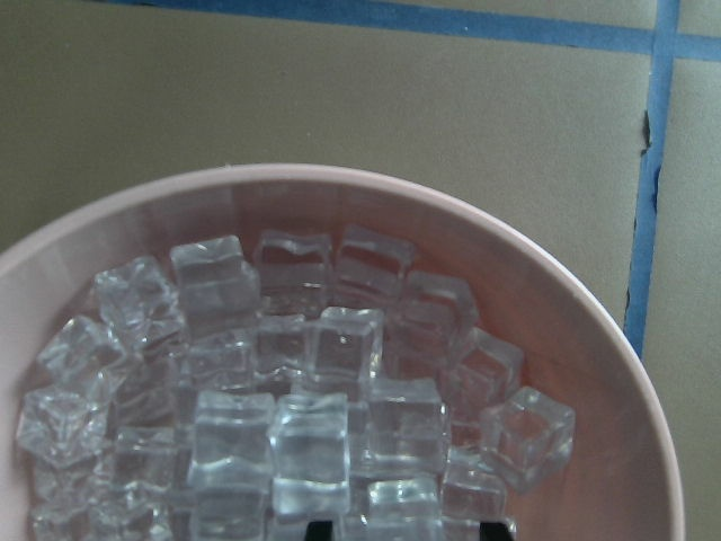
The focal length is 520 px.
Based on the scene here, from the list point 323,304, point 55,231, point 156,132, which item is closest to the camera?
point 55,231

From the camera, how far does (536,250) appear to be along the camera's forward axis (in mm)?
122

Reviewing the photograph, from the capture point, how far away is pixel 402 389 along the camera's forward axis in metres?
0.17

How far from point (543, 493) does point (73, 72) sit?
9.00 inches

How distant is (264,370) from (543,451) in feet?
0.31

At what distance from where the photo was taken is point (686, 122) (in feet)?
0.74

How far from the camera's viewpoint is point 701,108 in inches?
8.95

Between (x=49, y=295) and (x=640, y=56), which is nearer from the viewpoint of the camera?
(x=49, y=295)

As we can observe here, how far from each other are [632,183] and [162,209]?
19.7 centimetres

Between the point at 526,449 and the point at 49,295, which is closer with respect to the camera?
the point at 49,295

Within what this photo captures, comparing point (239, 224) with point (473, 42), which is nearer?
point (239, 224)

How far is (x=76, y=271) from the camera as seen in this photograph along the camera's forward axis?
0.442ft

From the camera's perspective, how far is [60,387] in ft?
0.51

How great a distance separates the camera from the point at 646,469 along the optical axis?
14.0 centimetres

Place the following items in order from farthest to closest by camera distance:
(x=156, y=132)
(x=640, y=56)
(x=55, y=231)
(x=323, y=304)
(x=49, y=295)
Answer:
1. (x=640, y=56)
2. (x=156, y=132)
3. (x=323, y=304)
4. (x=49, y=295)
5. (x=55, y=231)

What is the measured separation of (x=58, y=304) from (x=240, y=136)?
3.69 inches

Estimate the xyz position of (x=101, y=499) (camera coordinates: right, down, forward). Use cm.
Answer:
(-8.3, 7.4, 16.6)

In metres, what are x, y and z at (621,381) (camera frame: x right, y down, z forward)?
(0.067, 0.029, 0.135)

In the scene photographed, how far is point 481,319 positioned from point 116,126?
154 millimetres

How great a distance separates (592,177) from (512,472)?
129 mm

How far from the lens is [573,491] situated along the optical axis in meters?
0.17

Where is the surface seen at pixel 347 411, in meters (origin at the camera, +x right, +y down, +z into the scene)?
(-0.004, 0.044, 0.161)

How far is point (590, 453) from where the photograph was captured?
158 mm
